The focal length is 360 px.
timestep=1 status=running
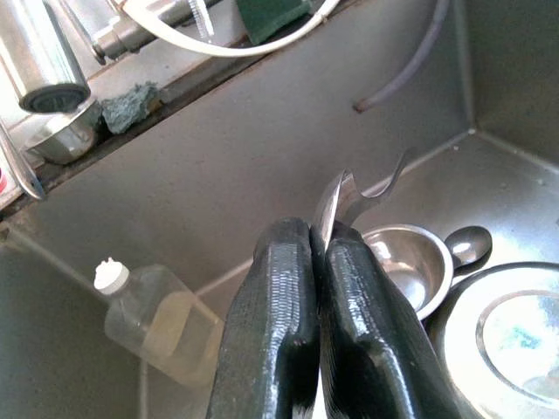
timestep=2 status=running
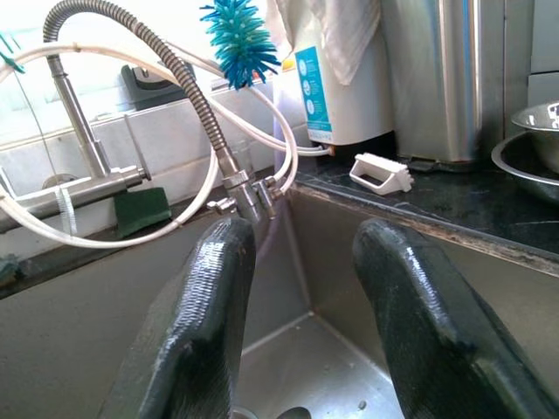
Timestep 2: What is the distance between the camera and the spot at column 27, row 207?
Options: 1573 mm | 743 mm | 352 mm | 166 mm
352 mm

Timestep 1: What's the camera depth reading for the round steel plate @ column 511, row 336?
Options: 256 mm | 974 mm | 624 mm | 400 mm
256 mm

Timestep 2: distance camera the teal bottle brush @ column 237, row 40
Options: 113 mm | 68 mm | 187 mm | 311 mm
311 mm

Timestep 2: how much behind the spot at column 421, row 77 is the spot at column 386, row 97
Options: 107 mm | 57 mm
57 mm

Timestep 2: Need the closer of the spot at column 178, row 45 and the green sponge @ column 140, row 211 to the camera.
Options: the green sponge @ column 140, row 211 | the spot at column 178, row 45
the spot at column 178, row 45

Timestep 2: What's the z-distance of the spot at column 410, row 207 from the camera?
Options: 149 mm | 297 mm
297 mm

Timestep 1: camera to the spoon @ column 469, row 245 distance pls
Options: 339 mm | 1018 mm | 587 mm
339 mm

